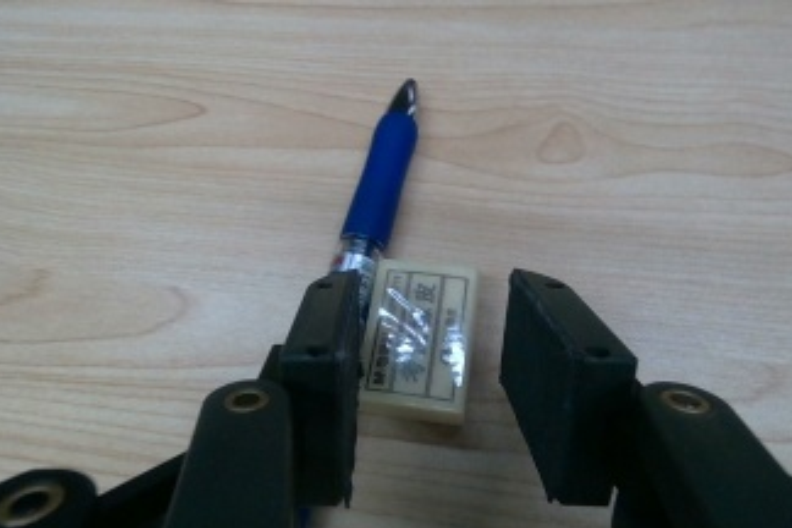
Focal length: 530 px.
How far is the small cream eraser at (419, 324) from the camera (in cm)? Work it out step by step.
Actual size ≈ 3.2 cm
Edges: (410, 415), (426, 264)
Size in the image = √((426 − 410)² + (415 − 264)²) = 152 px
Depth = focal length × actual size ÷ size in the image = 530 × 3.2 ÷ 152 = 11.2 cm
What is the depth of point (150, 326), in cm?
13.0
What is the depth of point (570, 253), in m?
0.13
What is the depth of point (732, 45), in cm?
15.2
